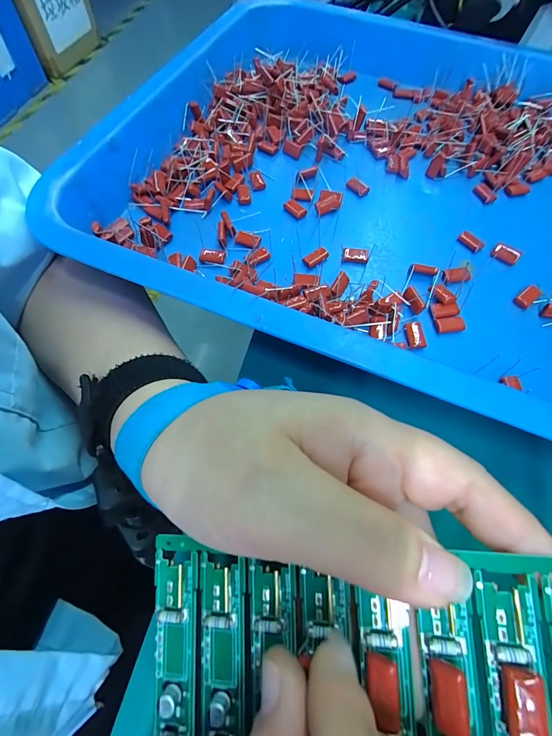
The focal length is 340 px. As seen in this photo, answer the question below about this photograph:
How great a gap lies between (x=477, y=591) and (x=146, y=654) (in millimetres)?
127

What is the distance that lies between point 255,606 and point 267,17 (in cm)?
43.3

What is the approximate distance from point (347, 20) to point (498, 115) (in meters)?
0.158

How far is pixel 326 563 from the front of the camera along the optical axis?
0.302 feet

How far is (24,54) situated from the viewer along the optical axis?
1475 millimetres

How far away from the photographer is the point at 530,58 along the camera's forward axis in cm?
27.6

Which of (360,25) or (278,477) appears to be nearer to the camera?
(278,477)

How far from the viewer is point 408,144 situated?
259 millimetres

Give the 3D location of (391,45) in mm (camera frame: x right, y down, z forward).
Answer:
(101, -284, 298)

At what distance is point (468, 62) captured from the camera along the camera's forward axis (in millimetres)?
288

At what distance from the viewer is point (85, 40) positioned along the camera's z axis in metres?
1.667

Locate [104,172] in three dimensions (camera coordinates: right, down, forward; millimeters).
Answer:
(-111, -126, 218)

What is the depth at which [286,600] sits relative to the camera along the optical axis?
10.7cm

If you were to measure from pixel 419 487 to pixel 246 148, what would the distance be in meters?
0.264

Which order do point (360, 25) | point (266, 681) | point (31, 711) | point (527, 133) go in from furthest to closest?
point (360, 25)
point (527, 133)
point (31, 711)
point (266, 681)

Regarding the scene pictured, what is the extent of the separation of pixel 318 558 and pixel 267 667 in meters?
0.030

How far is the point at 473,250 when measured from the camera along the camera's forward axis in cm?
21.8

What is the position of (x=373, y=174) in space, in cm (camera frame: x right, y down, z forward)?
(7.2, -14.3, 25.1)

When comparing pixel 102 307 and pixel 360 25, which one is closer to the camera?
pixel 102 307

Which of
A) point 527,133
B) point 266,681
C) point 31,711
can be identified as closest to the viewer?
point 266,681

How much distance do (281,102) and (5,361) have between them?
0.887ft

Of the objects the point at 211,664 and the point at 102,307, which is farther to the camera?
the point at 102,307

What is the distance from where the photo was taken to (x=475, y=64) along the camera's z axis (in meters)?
0.287
